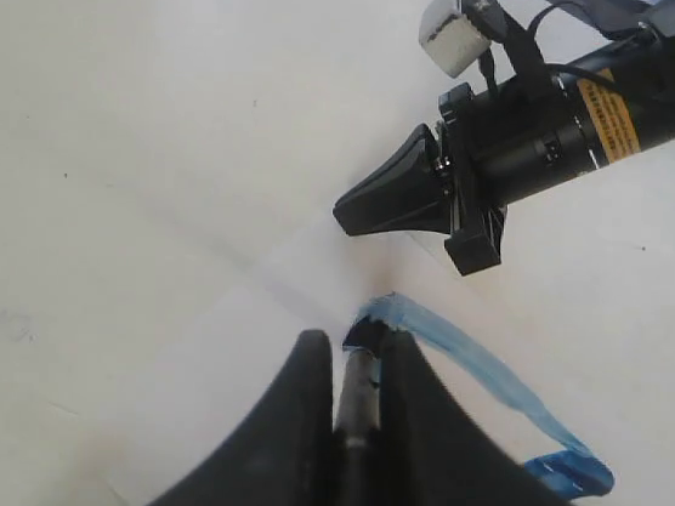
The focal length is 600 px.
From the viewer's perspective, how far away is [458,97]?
29.1 centimetres

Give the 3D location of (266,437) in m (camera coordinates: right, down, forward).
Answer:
(-0.009, 0.024, 0.081)

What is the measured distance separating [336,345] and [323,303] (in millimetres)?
25

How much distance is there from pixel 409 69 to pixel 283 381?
1.278ft

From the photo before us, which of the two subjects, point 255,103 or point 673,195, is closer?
point 255,103

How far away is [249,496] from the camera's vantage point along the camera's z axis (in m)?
0.068

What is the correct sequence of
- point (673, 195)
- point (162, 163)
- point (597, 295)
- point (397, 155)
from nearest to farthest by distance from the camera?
point (397, 155) < point (162, 163) < point (597, 295) < point (673, 195)

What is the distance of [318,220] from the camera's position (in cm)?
36.7

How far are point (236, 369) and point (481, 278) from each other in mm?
166

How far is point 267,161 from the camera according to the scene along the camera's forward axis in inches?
14.78

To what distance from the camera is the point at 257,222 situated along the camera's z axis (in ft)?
1.165

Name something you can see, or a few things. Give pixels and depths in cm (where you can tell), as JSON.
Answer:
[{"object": "brush", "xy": [357, 381]}, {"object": "blue triangle", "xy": [485, 379], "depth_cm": 35.2}]

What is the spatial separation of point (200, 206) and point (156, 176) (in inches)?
1.25

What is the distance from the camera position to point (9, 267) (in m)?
0.307

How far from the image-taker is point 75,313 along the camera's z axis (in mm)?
306

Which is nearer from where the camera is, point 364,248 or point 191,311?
point 191,311

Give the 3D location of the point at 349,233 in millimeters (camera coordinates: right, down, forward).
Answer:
(7, -11, 349)

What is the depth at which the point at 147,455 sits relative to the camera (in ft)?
0.945
